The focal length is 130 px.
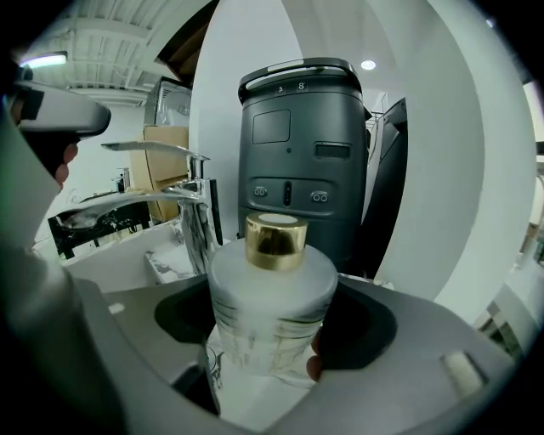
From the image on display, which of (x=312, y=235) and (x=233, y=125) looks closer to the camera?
(x=312, y=235)

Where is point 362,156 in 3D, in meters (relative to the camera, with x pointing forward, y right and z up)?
(0.373, 0.316, 0.199)

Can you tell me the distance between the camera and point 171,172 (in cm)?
50.9

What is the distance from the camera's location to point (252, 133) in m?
0.471

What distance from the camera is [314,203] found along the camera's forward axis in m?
0.438

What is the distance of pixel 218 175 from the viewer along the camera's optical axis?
65.7cm

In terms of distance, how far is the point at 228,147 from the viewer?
26.33 inches

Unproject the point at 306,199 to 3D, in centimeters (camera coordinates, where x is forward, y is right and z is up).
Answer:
(44.5, 12.3, 5.3)

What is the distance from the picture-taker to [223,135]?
0.620m

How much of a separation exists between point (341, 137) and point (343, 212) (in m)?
0.255

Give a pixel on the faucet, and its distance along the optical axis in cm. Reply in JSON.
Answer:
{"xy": [193, 217], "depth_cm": 11.6}

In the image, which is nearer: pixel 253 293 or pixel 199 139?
pixel 253 293

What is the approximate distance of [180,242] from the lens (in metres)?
0.259

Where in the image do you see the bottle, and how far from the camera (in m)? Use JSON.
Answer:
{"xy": [273, 310], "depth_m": 0.045}

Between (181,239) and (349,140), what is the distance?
1.822 feet

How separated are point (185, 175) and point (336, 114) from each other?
714 millimetres

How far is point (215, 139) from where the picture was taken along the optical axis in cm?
58.4

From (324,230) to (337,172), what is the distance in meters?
0.209
